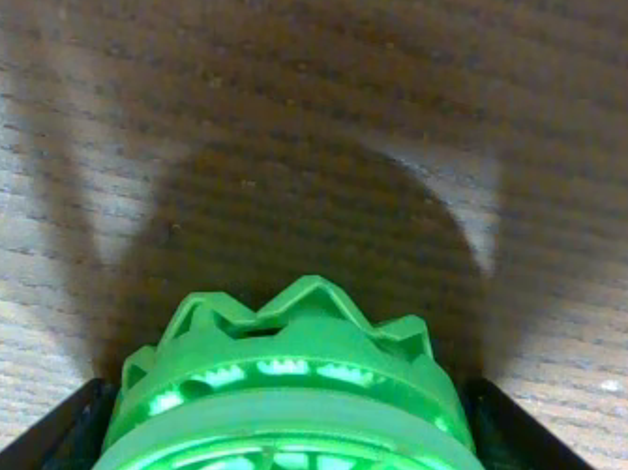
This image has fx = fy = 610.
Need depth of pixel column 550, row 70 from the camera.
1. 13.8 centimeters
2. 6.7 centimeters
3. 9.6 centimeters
2
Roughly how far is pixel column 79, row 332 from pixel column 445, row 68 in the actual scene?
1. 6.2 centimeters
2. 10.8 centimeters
1
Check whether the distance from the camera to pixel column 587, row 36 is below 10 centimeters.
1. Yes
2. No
1
